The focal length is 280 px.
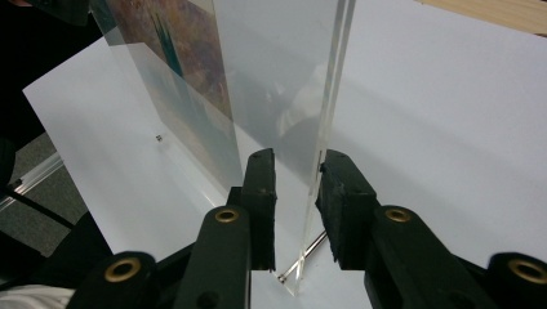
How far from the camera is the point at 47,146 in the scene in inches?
52.47

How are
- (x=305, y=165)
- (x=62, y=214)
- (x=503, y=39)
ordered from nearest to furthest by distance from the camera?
(x=305, y=165), (x=503, y=39), (x=62, y=214)

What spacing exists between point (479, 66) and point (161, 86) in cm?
34.3

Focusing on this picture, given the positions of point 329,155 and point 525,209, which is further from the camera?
point 525,209

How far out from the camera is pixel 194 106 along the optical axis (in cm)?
19.3

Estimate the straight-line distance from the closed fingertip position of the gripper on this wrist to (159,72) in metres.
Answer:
0.153

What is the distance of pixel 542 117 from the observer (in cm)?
27.4

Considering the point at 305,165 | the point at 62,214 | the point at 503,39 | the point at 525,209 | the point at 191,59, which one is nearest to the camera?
the point at 305,165

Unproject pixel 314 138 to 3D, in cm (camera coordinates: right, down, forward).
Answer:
(1.2, -0.5, 8.4)

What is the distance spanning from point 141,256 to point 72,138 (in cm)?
41.6

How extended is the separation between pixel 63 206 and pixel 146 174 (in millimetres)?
1171

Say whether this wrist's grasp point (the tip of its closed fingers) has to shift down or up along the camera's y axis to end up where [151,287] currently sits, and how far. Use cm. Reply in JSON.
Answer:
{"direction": "down", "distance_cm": 2.1}

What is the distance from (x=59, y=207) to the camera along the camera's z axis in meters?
1.206

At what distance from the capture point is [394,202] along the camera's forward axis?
10.26 inches

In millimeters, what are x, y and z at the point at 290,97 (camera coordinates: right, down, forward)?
(5, -17, 83)

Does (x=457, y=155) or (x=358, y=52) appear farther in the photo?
(x=358, y=52)

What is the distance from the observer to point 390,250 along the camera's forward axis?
0.199 ft

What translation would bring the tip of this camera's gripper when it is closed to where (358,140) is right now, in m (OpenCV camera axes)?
(0.082, -0.021, 0.189)

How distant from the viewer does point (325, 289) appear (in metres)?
0.234

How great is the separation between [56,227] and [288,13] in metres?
1.482

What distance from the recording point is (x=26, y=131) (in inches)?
43.62

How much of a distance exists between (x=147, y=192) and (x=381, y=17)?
1.272ft

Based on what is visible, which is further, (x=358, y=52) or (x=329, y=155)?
(x=358, y=52)

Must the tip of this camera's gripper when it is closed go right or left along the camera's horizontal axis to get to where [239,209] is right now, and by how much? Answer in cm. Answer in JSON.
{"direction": "left", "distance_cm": 1.8}

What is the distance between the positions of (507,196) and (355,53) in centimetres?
23.3

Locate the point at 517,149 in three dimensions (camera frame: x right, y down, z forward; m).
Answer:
(0.232, -0.004, 0.263)

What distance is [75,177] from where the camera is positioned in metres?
0.352
